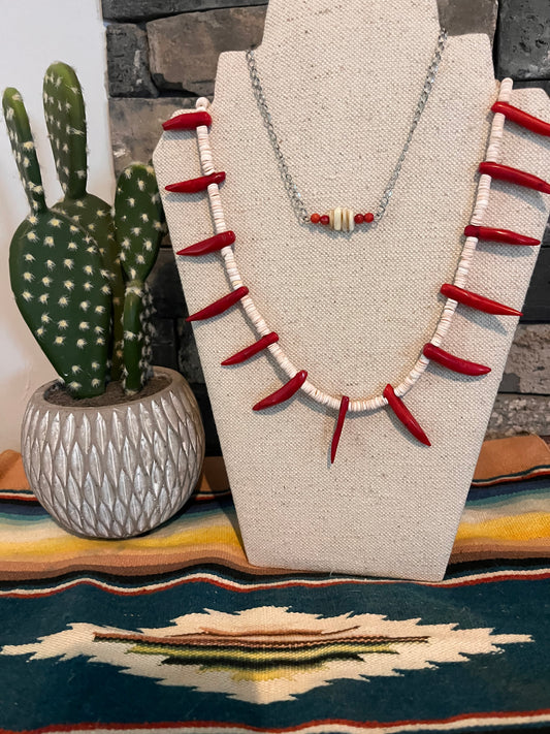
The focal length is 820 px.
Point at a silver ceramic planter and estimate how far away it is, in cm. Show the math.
Position in the image: (115, 458)
Endpoints: (28, 475), (203, 442)
Apparent size = sqrt((203 - 28)^2 + (475 - 442)^2) = 178 px
Real size: about 10.5 cm
Depth = focal length * real size / apparent size = 820 * 10.5 / 178 = 48.4 cm
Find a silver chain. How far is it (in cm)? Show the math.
Position in the image: (401, 158)
Endpoints: (276, 154), (424, 106)
Apparent size = sqrt((424 - 276)^2 + (154 - 106)^2) = 156 px
Real size: about 8.0 cm
Depth = focal length * real size / apparent size = 820 * 8.0 / 156 = 42.1 cm
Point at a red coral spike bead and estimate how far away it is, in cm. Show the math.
Position in the image: (477, 300)
Endpoints: (441, 288), (522, 315)
Apparent size = sqrt((522 - 441)^2 + (315 - 288)^2) = 85 px
Real size: about 4.3 cm
Depth = focal length * real size / apparent size = 820 * 4.3 / 85 = 41.5 cm
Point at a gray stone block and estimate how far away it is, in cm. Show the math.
Position in the image: (199, 45)
Endpoints: (151, 70), (265, 9)
Apparent size = sqrt((265 - 151)^2 + (70 - 9)^2) = 129 px
Real size: about 8.6 cm
Depth = focal length * real size / apparent size = 820 * 8.6 / 129 = 54.7 cm
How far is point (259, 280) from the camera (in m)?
0.43
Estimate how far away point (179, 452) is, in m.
0.49
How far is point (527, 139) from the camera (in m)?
0.40
